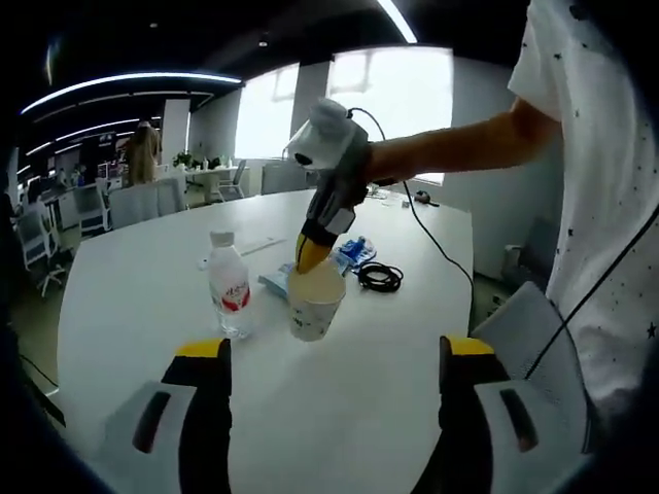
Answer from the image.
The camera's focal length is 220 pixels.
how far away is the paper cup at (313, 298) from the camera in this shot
That's 21.7 cm.
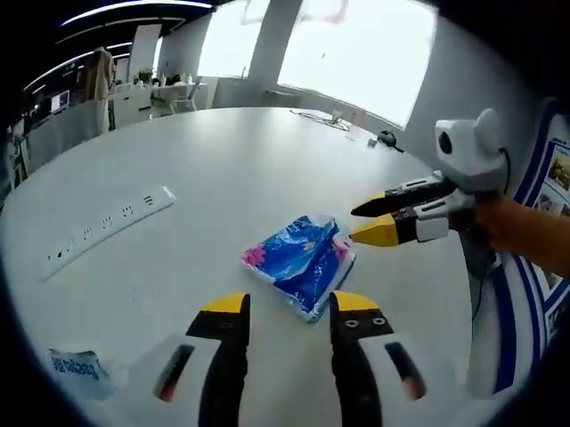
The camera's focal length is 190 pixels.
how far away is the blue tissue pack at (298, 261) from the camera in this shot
That's 19.7 cm.
